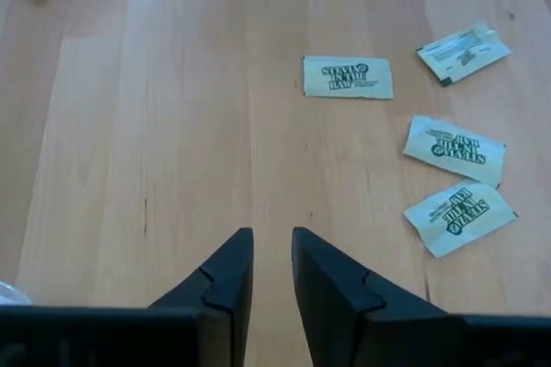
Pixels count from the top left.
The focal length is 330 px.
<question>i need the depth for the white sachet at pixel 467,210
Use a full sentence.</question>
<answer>The z-distance from the camera to the white sachet at pixel 467,210 is 8.0 in.</answer>
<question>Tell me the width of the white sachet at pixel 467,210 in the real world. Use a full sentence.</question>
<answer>The real-world width of the white sachet at pixel 467,210 is close to 1.3 in.</answer>
